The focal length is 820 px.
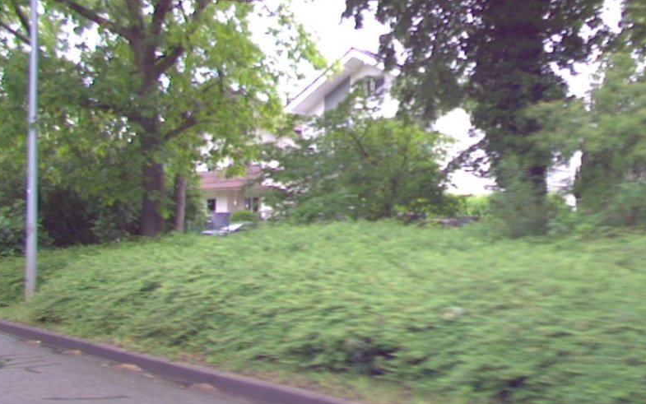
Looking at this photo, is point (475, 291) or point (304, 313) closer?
point (475, 291)

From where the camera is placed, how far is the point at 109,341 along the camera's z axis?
36.5 feet

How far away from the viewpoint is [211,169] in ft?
67.2

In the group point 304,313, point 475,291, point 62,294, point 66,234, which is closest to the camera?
point 475,291

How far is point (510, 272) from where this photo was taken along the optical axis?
27.4 feet

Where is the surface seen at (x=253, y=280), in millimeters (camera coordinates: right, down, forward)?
(-776, 895, 9844)

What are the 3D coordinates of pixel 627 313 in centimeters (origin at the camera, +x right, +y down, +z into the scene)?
(237, 85, 612)

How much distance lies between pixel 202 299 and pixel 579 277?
15.4 feet

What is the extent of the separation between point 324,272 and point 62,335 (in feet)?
14.8

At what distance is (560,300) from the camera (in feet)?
23.3

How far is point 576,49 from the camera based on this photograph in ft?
51.7

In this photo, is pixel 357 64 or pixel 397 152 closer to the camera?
pixel 397 152

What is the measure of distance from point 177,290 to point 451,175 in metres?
7.79

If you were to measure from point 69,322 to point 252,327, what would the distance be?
4377mm

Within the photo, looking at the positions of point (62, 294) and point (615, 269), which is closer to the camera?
point (615, 269)

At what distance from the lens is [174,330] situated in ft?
32.9

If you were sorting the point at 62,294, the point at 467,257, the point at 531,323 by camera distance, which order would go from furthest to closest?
the point at 62,294 > the point at 467,257 > the point at 531,323

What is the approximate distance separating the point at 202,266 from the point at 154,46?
7282mm

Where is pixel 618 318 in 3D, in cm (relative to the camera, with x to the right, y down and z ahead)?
(236, 91, 630)

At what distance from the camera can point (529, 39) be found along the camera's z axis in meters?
15.7

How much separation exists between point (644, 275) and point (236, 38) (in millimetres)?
14270

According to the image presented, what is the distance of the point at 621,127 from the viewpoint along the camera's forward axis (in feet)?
35.0

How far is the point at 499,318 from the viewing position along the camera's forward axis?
7182 millimetres
